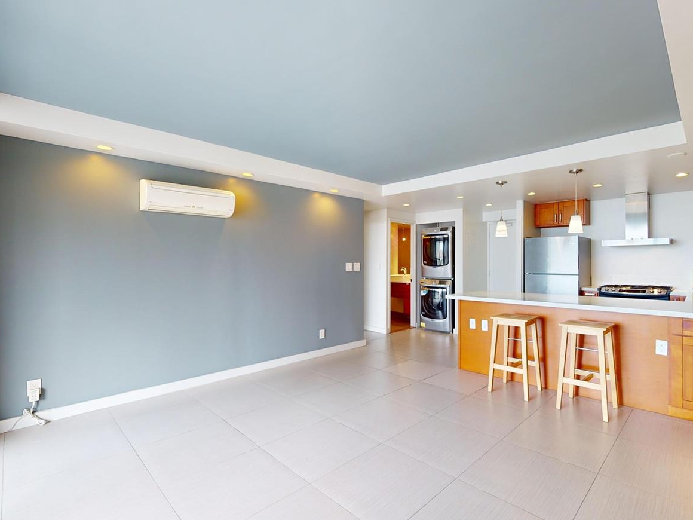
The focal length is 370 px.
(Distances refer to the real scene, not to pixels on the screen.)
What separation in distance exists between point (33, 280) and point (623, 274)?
21.3 feet

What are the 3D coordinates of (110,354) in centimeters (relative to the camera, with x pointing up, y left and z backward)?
(-79, 196, -335)

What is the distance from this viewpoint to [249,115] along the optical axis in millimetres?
2895

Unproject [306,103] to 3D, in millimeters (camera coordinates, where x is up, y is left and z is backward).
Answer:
(1102, 262, -2621)

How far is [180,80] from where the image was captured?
239 centimetres

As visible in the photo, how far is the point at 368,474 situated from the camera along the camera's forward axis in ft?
6.78

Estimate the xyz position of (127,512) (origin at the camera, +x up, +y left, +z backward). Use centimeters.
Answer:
(-123, 104, -192)

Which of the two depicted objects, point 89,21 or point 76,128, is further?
point 76,128

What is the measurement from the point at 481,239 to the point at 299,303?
140 inches

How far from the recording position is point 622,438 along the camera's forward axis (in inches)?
89.6

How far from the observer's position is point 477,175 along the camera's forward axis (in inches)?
158

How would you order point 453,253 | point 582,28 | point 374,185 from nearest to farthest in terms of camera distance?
point 582,28
point 374,185
point 453,253

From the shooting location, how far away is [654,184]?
12.8 ft

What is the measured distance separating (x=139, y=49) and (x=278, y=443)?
2451 millimetres

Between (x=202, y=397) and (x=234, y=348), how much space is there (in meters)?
0.67

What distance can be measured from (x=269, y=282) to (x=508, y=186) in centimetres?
307

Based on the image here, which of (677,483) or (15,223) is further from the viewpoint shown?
(15,223)

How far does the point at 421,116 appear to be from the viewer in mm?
2759

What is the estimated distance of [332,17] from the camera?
1.69 m

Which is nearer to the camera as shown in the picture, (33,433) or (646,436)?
(646,436)

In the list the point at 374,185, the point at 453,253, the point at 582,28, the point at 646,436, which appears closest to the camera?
the point at 582,28

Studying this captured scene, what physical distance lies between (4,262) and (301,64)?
8.60 ft

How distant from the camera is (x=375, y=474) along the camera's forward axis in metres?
2.06
